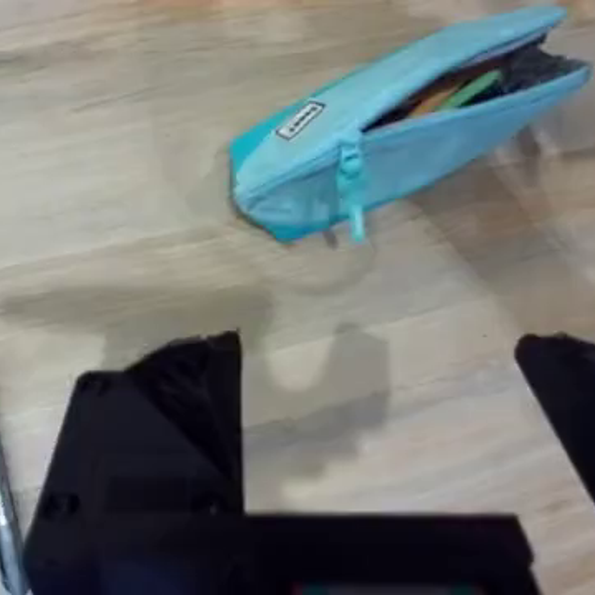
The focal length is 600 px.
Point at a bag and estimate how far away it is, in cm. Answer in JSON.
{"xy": [399, 134], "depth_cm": 33.3}
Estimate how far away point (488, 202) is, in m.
0.439
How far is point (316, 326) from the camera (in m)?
0.411
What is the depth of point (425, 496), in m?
0.418
